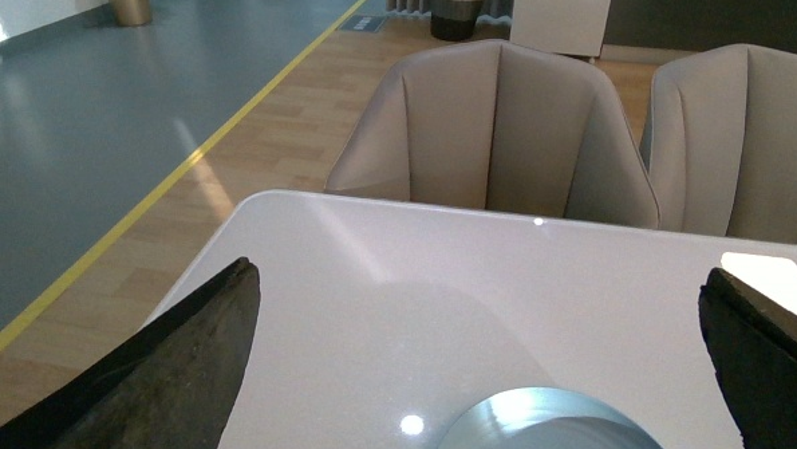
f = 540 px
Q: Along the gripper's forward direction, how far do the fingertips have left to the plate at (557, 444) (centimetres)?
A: 18.7 cm.
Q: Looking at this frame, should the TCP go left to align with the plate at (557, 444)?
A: No.
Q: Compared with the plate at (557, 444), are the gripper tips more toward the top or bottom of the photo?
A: Top.
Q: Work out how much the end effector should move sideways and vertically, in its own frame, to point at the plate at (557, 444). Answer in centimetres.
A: 9.8 cm right; 34.5 cm down.
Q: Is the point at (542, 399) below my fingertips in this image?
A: Yes.
